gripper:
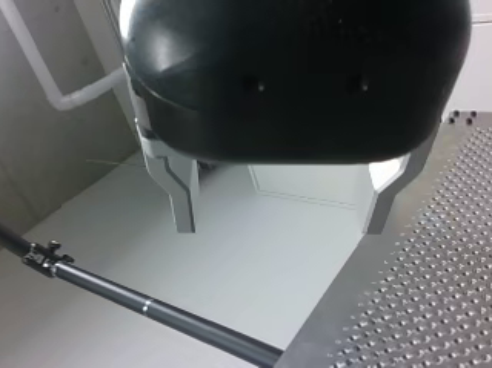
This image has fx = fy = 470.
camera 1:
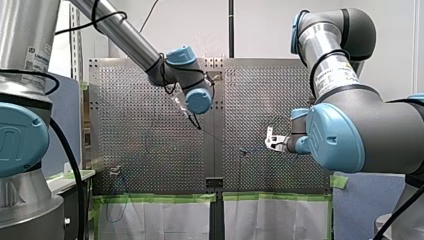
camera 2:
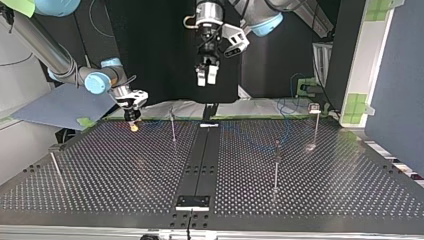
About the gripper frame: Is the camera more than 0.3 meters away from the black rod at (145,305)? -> Yes.
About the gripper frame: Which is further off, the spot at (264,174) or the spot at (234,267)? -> The spot at (264,174).
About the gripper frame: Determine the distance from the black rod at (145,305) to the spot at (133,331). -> ~1.04 meters.
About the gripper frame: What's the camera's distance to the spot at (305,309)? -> ~1.50 meters.
